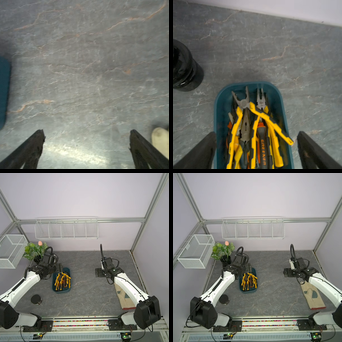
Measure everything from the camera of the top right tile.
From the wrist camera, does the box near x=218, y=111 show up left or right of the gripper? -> I'm going with left.
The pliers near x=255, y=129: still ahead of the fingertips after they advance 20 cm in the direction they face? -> no
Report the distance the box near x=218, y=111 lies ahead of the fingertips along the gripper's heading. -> That'd be 11.1 cm.
